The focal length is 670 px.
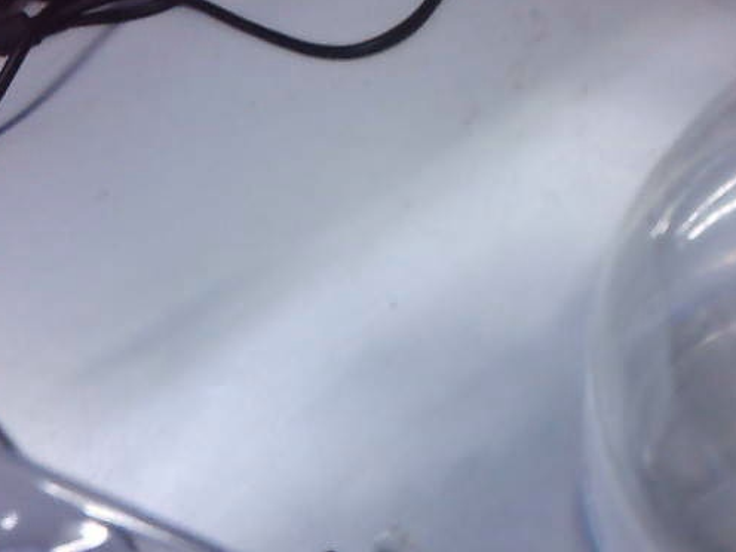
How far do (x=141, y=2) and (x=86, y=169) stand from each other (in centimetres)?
8.0

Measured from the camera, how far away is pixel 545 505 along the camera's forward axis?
0.133 metres

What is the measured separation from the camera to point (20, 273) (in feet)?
0.681

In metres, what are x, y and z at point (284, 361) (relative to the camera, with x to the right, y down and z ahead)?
(-0.021, 0.021, 0.167)

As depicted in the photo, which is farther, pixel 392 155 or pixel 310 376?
pixel 392 155

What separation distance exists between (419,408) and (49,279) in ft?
0.390

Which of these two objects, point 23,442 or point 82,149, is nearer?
point 23,442

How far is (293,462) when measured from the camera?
0.153m

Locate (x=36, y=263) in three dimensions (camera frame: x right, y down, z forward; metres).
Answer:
(-0.097, -0.004, 0.208)

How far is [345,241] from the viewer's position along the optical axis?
0.182 meters

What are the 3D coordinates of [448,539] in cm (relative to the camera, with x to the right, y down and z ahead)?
(1.6, 5.3, 13.5)

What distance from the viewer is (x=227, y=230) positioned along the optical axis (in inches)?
7.68

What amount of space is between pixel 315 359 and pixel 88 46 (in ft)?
0.548

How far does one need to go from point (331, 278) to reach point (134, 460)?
0.211ft

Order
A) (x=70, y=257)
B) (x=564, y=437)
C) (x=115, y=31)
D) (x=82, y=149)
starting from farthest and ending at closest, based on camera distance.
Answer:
(x=115, y=31) > (x=82, y=149) > (x=70, y=257) > (x=564, y=437)

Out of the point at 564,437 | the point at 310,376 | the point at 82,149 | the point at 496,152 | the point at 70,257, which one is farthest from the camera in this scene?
the point at 82,149

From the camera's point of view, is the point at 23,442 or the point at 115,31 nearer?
the point at 23,442

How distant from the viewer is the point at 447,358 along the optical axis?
15.6 centimetres

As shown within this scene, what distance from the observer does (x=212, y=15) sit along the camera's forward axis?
0.821 feet

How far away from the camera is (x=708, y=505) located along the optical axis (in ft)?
0.401

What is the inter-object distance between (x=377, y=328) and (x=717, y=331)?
77 mm

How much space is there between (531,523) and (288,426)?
5.9cm

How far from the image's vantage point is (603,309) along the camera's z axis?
15.2 cm
